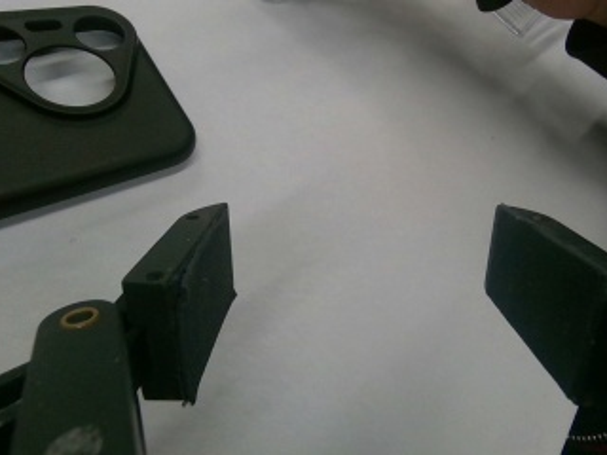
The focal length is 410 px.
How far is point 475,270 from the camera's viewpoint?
19.8 cm

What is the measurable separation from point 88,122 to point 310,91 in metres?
0.107

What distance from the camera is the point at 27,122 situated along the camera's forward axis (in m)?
0.142

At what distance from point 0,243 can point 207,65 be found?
115 millimetres

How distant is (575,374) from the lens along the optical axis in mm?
74

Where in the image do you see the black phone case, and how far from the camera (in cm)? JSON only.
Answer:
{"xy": [2, 143], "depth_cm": 13.6}

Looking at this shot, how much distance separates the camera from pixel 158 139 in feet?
0.519

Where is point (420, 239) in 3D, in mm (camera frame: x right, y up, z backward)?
(56, -6, -195)

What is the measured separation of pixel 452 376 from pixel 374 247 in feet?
0.206

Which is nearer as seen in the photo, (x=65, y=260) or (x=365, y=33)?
(x=65, y=260)

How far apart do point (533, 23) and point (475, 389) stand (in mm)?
322

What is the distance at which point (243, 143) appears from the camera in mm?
183

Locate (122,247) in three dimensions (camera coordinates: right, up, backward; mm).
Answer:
(-63, -7, -146)

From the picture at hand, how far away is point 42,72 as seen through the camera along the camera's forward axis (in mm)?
164

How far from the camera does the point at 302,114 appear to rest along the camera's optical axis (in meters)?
0.204

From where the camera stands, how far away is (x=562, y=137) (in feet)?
0.923

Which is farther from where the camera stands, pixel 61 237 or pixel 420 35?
pixel 420 35

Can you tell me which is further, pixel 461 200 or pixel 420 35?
pixel 420 35
